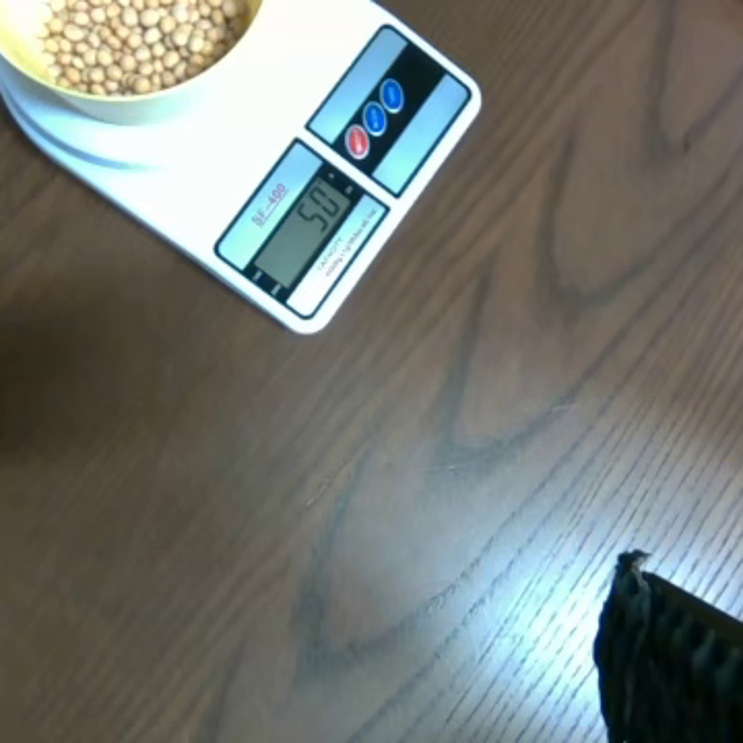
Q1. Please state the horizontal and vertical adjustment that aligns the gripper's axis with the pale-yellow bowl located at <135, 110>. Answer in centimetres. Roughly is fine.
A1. left 6 centimetres, up 5 centimetres

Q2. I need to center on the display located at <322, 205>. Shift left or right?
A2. right

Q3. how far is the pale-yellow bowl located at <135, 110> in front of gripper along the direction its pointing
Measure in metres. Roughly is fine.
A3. 0.21 metres

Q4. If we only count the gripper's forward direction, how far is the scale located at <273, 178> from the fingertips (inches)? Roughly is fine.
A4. 10 inches

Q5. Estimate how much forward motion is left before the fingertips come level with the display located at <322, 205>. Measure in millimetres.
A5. 244 millimetres

